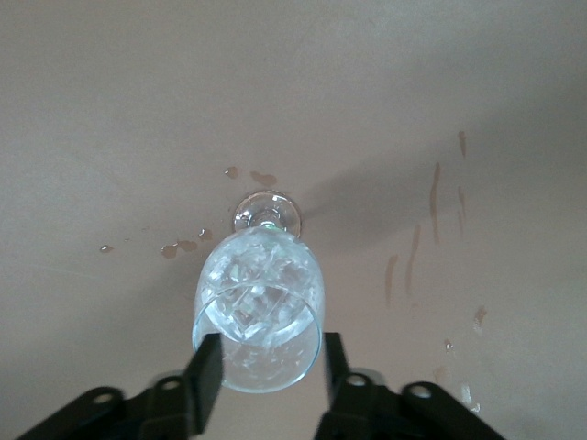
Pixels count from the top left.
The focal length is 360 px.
Input: Along the viewing direction, how far away is the spot at pixel 553,273 (cm)? Answer in a sentence.
Output: The depth at the spot at pixel 553,273 is 39.0 centimetres.
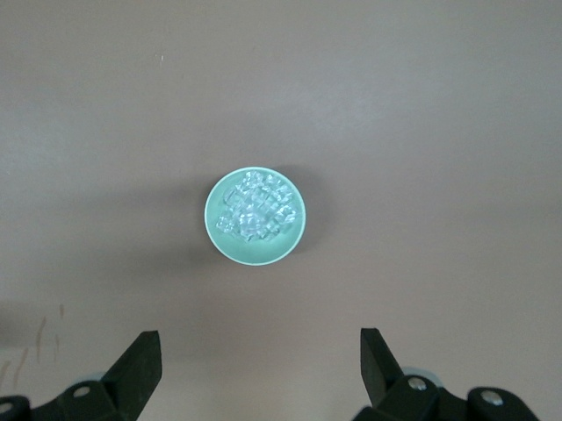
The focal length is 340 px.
Input: Along the viewing direction, how far away is the spot at pixel 173,49 (cm)? Answer in a sentence.
Output: The depth at the spot at pixel 173,49 is 45.9 centimetres.
